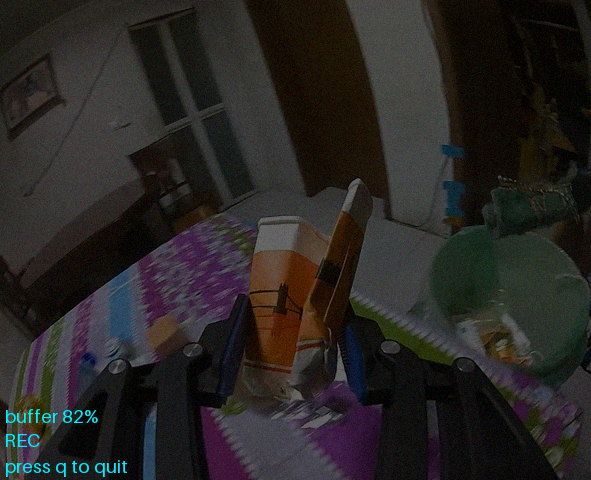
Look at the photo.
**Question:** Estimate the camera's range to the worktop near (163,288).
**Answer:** Approximately 42.3cm.

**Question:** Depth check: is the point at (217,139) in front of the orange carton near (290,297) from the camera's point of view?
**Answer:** No.

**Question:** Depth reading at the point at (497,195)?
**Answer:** Approximately 11.1cm.

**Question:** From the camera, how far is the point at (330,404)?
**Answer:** Approximately 19.2cm.

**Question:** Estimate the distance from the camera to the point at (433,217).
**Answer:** Approximately 135.8cm.

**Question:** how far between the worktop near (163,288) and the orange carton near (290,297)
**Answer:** Approximately 39.6cm.

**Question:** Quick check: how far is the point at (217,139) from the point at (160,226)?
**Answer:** Approximately 99.6cm.

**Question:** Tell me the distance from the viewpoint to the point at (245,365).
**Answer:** Approximately 9.7cm.

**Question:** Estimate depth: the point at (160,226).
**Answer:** Approximately 197.7cm.

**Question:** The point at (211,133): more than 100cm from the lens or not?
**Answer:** Yes.

